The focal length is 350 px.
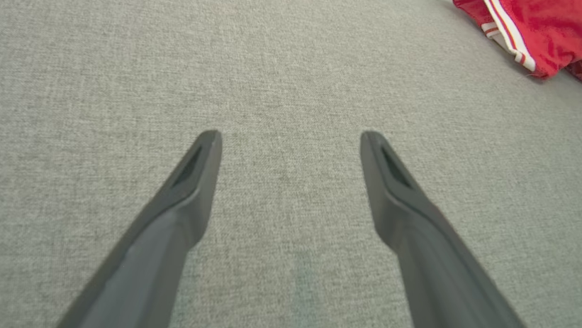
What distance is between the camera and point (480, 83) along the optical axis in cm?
26.0

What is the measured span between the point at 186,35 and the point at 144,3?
3.3 cm

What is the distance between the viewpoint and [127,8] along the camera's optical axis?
0.178 m

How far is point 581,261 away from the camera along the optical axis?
0.203 meters

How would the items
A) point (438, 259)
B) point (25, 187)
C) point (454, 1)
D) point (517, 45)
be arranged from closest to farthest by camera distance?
point (438, 259) < point (25, 187) < point (517, 45) < point (454, 1)

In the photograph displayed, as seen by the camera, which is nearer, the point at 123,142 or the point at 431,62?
the point at 123,142

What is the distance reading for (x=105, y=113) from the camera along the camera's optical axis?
14.1cm

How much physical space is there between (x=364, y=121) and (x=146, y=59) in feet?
0.387

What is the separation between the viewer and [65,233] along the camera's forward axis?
11.7cm

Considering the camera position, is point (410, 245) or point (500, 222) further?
point (500, 222)

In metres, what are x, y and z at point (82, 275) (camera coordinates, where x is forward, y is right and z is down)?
(0.114, -0.068, 0.036)

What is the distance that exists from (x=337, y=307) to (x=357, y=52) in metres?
0.157

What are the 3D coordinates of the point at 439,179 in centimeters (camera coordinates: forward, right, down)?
(18.9, 7.9, 0.8)

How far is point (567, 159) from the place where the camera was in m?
0.246

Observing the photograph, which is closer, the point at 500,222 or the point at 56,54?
the point at 56,54

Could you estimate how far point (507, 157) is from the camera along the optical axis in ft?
0.722

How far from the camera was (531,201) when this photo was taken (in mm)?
208

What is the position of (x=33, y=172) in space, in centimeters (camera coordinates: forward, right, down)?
(12.1, -9.2, 0.3)

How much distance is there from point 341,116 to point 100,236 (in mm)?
126

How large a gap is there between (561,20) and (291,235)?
331mm

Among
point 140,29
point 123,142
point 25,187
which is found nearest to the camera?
point 25,187

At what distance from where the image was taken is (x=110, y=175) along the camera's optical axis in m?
0.130

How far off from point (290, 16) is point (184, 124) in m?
0.119
